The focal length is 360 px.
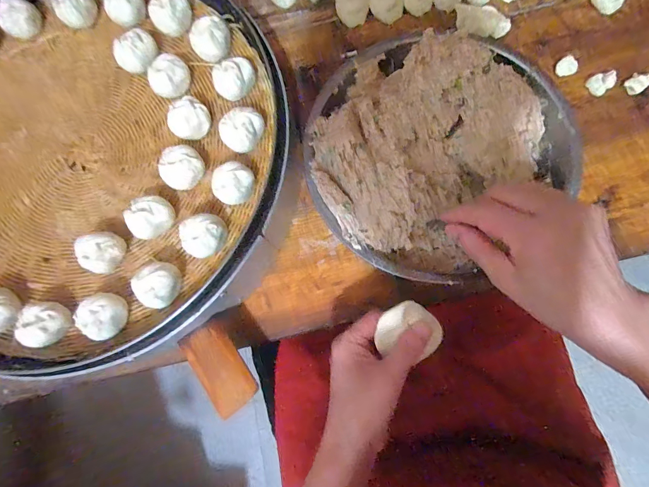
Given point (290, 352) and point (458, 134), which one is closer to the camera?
point (458, 134)

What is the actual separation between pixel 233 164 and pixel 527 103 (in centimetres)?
29.3

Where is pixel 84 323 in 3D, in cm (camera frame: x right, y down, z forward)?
(-21.3, 7.1, 31.9)

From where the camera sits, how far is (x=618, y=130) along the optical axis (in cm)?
42.5

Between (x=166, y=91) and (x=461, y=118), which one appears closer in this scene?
(x=461, y=118)

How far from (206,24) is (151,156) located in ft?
0.486

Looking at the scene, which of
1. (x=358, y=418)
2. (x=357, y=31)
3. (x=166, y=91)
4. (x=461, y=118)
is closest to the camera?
(x=358, y=418)

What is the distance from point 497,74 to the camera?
0.342m

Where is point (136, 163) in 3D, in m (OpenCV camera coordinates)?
(-0.204, -0.087, 0.389)

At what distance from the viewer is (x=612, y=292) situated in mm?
242

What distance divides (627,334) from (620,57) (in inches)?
15.00

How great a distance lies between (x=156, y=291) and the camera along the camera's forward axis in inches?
12.64

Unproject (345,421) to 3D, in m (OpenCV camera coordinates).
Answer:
(0.018, 0.151, 0.306)

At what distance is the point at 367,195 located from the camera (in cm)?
32.6

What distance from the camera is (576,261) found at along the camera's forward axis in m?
0.240

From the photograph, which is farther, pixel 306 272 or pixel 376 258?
pixel 306 272

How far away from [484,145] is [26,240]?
471mm

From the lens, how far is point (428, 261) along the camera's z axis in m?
0.357

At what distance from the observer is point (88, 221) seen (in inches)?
14.98

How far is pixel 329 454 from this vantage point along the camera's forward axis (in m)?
0.301

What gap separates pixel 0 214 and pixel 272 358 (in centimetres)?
36.2

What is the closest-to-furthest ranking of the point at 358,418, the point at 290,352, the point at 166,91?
1. the point at 358,418
2. the point at 166,91
3. the point at 290,352

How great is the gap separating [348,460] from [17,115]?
0.497m
